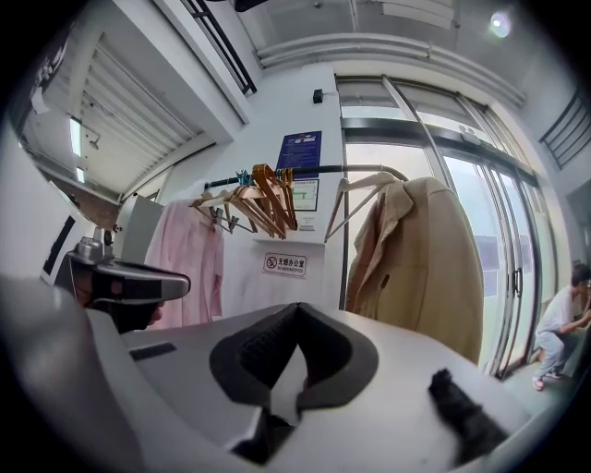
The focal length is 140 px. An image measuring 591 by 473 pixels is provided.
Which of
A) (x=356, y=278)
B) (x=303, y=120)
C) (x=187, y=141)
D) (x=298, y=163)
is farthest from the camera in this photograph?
(x=187, y=141)

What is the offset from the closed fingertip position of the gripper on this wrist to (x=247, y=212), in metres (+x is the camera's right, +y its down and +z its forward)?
(-0.123, -0.112, 0.245)

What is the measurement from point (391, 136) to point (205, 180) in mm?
1678

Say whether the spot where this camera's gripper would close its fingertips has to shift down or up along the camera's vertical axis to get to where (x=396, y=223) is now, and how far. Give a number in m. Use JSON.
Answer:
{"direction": "up", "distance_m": 0.078}

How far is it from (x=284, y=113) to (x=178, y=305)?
166.7 centimetres

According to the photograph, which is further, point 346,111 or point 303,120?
point 346,111

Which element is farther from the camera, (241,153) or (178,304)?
(241,153)

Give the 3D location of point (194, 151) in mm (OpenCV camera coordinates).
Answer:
(-1354, -1096, 1426)

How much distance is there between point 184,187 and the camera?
130.4cm

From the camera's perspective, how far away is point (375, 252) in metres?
0.302

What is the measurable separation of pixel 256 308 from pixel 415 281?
30.98 inches

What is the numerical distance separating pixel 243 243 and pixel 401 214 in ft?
2.789

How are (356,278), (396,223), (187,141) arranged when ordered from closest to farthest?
(396,223)
(356,278)
(187,141)

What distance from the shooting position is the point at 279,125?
107.5cm

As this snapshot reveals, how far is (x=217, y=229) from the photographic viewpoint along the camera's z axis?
26.40 inches

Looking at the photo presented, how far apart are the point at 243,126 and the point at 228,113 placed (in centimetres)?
22.5

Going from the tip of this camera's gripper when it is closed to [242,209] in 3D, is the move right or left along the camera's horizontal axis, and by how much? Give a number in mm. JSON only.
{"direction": "left", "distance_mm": 126}

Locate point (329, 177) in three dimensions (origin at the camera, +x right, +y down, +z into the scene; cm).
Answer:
(18.9, -34.1, 78.3)

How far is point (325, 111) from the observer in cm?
97.9

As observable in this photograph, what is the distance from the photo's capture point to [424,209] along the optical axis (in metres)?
0.184

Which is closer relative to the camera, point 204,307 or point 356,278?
point 356,278

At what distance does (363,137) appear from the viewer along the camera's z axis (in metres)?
1.180

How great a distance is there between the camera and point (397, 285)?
22.6 centimetres

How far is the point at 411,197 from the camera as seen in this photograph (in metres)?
0.218

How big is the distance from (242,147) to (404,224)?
1411mm

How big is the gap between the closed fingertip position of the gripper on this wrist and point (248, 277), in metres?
0.782

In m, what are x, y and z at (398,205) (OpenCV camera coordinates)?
(0.214, -0.063, 0.255)
